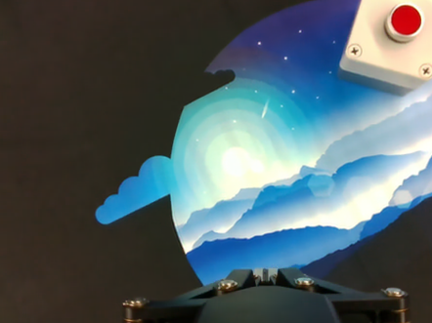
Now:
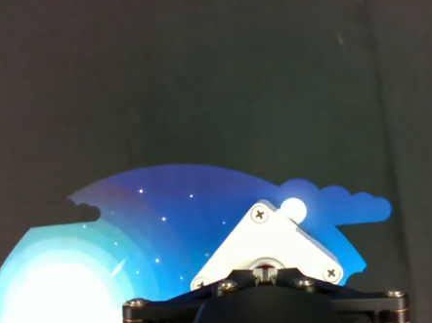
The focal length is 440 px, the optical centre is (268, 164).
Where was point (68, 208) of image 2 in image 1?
[208, 79]
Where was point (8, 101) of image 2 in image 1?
[127, 15]
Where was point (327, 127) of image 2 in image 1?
out of view
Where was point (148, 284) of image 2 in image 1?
[294, 113]
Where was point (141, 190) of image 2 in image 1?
[259, 42]
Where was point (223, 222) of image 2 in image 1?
[335, 42]
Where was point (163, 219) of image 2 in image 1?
[286, 58]
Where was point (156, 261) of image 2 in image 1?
[294, 92]
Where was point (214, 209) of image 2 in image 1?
[324, 34]
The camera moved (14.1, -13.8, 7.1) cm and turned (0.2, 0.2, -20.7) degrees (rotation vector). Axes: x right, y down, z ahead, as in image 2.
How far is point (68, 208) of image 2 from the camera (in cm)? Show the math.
Match in image 1: (208, 79)
Lens distortion: small
With the camera's turn undone = (208, 79) rotated by (-0.2, -0.2, 20.7) degrees = (240, 65)
Parallax in x = 240 - 68 = 172 px
Pixels from centre = 240 - 268 = -28 px
Depth = (focal length * move right - pixels from centre * move ahead) / parallax = (440 * 14.1 - (-28) * 7.1) / 172 = (6204 - (-198.8)) / 172 = 6402.8 / 172 = 37.2 cm
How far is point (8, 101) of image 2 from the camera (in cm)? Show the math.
Match in image 1: (127, 15)
Lens distortion: small
With the camera's turn undone = (127, 15) rotated by (-0.2, -0.2, 20.7) degrees = (187, -24)
Parallax in x = 187 - 8 = 179 px
Pixels from centre = 187 - 268 = -81 px
Depth = (focal length * move right - pixels from centre * move ahead) / parallax = (440 * 14.1 - (-81) * 7.1) / 179 = (6204 - (-575.1)) / 179 = 6779.1 / 179 = 37.9 cm
